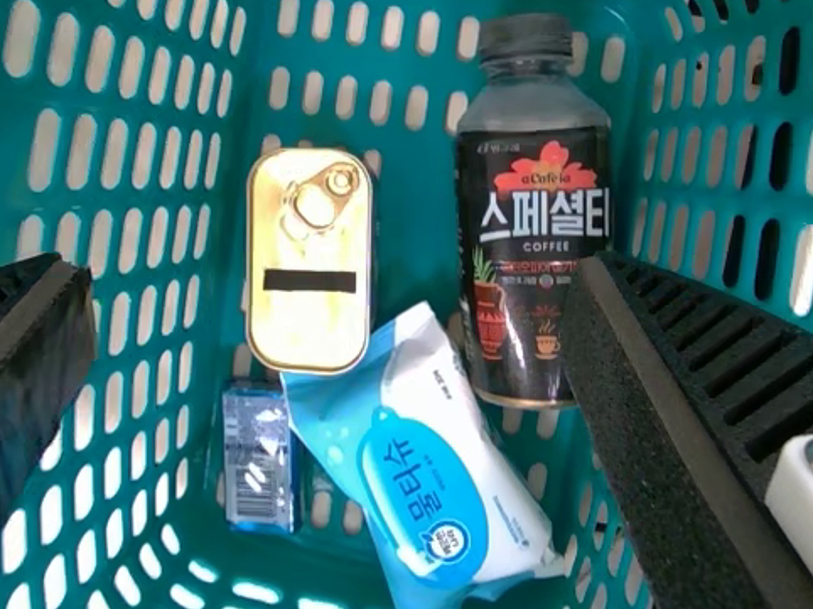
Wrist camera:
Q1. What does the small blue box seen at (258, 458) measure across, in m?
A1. About 0.037m.

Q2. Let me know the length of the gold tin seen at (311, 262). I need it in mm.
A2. around 100mm

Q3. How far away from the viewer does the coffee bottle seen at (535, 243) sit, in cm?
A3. Approximately 26.5cm.

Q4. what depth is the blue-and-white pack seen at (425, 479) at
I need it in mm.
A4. Approximately 288mm.

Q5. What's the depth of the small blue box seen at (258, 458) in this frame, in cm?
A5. 32.9cm.

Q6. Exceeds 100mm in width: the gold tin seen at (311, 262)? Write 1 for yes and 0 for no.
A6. 0

